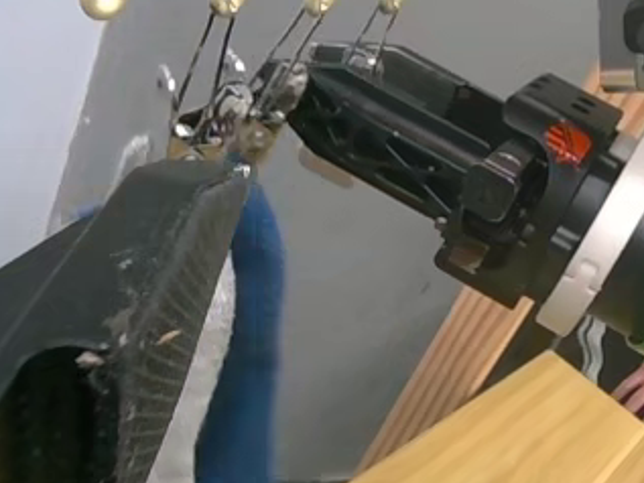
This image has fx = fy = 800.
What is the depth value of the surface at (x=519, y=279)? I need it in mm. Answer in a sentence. In camera coordinates, the surface at (x=519, y=279) has a depth of 204 millimeters.
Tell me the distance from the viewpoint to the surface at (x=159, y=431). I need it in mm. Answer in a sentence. From the viewpoint of this photo, the surface at (x=159, y=431) is 78 millimeters away.
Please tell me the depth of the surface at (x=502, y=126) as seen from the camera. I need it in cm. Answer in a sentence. The distance between the lens and the surface at (x=502, y=126) is 20.5 centimeters.
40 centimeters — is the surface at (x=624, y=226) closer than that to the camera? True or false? true
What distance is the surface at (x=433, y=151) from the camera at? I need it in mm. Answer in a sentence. The camera is separated from the surface at (x=433, y=151) by 198 millimeters.
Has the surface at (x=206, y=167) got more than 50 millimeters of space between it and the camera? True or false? true
